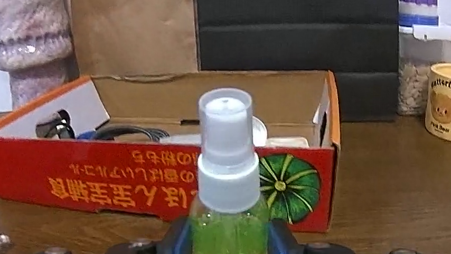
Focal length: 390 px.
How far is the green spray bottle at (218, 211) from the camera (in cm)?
13.3
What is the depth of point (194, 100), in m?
0.515
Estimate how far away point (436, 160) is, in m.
0.380
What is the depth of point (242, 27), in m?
0.483
